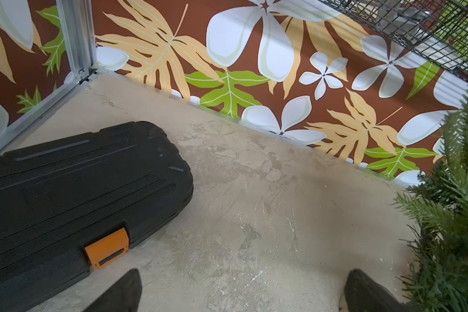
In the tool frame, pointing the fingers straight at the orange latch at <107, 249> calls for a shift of 14.0 centimetres left and 8.5 centimetres down.
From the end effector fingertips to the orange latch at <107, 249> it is 19.0 centimetres.
